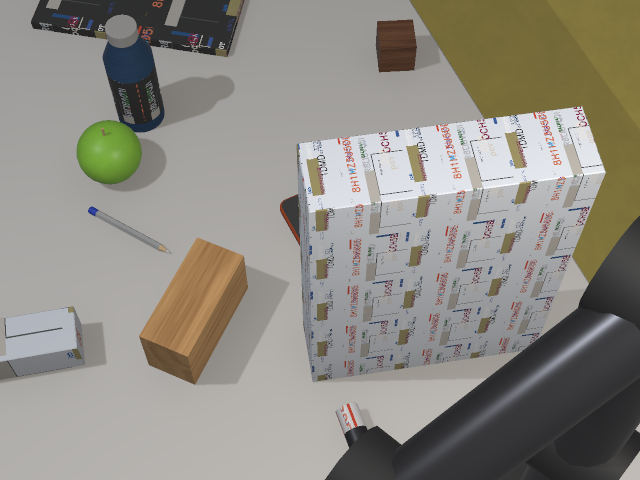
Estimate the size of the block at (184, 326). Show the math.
Physical size: about 12.5 cm
Edges: (161, 370), (227, 249)
Size in pixels = sqrt((227 - 161)^2 + (370 - 249)^2) = 138 px
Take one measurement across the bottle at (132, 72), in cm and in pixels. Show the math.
Physical size: about 4.8 cm
Edges: (108, 79), (155, 67)
Size in pixels = sqrt((155 - 108)^2 + (79 - 67)^2) = 49 px
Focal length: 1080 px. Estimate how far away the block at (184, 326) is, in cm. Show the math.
Distance = focal length * physical size / size in pixels = 1080 * 12.5 / 138 = 97.8 cm
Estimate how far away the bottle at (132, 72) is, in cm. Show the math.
Distance = focal length * physical size / size in pixels = 1080 * 4.8 / 49 = 105.8 cm
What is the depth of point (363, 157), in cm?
75.5
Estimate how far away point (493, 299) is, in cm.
89.7
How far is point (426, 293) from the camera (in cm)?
86.7
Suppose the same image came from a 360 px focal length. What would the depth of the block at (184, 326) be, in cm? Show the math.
Distance = focal length * physical size / size in pixels = 360 * 12.5 / 138 = 32.6 cm
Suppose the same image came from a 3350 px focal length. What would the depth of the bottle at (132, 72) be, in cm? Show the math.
Distance = focal length * physical size / size in pixels = 3350 * 4.8 / 49 = 328.2 cm
